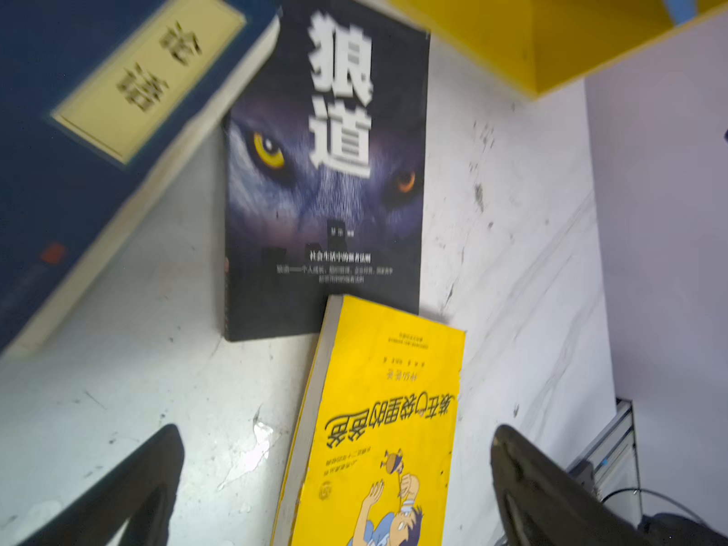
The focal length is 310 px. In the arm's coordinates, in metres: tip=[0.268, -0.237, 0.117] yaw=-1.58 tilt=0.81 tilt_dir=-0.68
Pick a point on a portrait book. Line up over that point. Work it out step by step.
Portrait book: at (325, 126)
Spot straight below the gripper: (240, 386)
Gap right in the picture ≈ 0.042 m
Gap up in the picture ≈ 0.151 m
Picture right, in the arm's axes = (cos(yaw), sin(yaw)) = (cos(-1.58), sin(-1.58)) = (-0.009, -1.000)
Picture up, in the arm's axes = (-sin(yaw), cos(yaw)) = (1.000, -0.009)
Move = gap right × picture right + gap up × picture up = 0.042 × (-0.009, -1.000) + 0.151 × (1.000, -0.009) = (0.151, -0.043) m
Target = tip + move = (0.268, -0.237) + (0.151, -0.043) = (0.419, -0.280) m
Length of the move = √(0.151² + (-0.043)²) = 0.157 m
Lined up before moving (within 0.02 m)? 0.157 ≥ 0.02, so no
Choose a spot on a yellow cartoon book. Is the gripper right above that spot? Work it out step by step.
Yellow cartoon book: at (364, 487)
Spot straight below the gripper: (240, 386)
Gap right in the picture ≈ 0.077 m
Gap up in the picture ≈ -0.064 m
Picture right, in the arm's axes = (cos(yaw), sin(yaw)) = (cos(-1.58), sin(-1.58)) = (-0.009, -1.000)
Picture up, in the arm's axes = (-sin(yaw), cos(yaw)) = (1.000, -0.009)
Move = gap right × picture right + gap up × picture up = 0.077 × (-0.009, -1.000) + (-0.064) × (1.000, -0.009) = (-0.065, -0.076) m
Target = tip + move = (0.268, -0.237) + (-0.065, -0.076) = (0.203, -0.313) m
Length of the move = √((-0.065)² + (-0.076)²) = 0.100 m
Lined up (within 0.02 m)? 0.100 ≥ 0.02, so no
